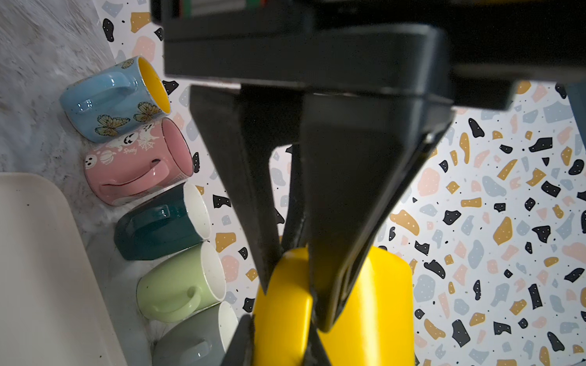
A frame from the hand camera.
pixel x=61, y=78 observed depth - 34.7 cm
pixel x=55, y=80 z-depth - 33.5 cm
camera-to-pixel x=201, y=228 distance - 39.3 cm
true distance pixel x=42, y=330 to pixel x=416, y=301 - 67.5 cm
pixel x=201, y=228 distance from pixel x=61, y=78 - 28.2 cm
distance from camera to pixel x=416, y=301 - 64.2 cm
